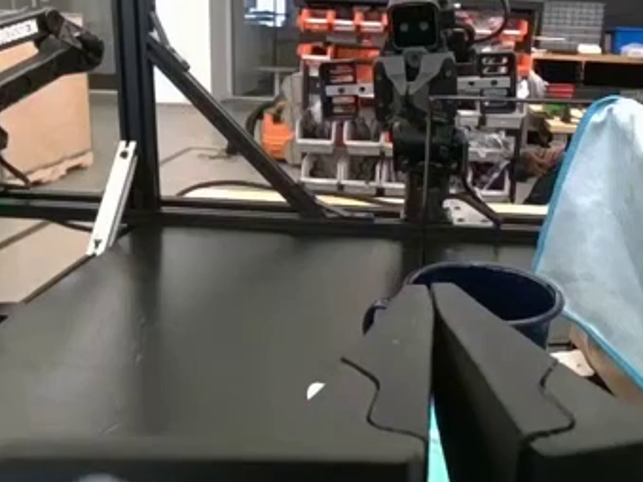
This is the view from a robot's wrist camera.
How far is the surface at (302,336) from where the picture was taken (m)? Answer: It's 0.515 m away.
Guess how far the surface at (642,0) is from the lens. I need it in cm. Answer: I'd estimate 382.7 cm.
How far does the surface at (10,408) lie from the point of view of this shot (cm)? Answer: It's about 42.2 cm away.
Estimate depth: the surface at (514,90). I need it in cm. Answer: 54.6 cm from the camera.
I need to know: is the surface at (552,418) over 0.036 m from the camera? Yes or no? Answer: Yes.
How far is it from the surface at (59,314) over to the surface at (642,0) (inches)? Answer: Roughly 172.0 in in a straight line.
